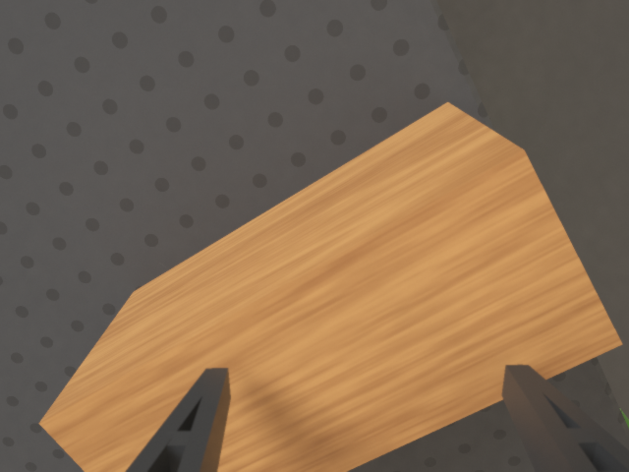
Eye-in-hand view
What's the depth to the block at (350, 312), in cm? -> It's about 11.8 centimeters away.
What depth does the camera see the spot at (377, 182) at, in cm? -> I'd estimate 14.0 centimeters.
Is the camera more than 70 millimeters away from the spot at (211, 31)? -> Yes
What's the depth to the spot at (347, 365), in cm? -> 12.2 centimeters from the camera.
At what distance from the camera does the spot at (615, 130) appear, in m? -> Close to 0.996 meters.
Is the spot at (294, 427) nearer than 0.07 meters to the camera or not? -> No
